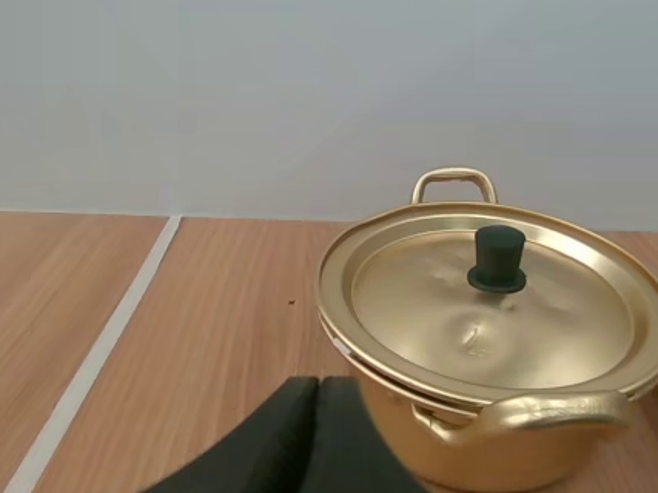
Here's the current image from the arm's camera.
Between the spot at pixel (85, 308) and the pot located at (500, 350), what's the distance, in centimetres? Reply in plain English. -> From the spot at pixel (85, 308) to the pot located at (500, 350) it is 26.8 centimetres.
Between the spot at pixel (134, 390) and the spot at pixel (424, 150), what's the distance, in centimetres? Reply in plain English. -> From the spot at pixel (134, 390) to the spot at pixel (424, 150) it is 26.7 centimetres.
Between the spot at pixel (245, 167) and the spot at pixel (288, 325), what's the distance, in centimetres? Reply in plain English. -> From the spot at pixel (245, 167) to the spot at pixel (288, 325) it is 15.4 centimetres.
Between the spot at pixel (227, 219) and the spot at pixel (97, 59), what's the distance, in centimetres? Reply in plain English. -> From the spot at pixel (227, 219) to the spot at pixel (97, 59) it is 14.9 centimetres.
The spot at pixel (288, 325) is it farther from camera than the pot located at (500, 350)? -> Yes
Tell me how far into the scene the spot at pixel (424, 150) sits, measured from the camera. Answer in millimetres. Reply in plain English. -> The camera is separated from the spot at pixel (424, 150) by 460 millimetres.
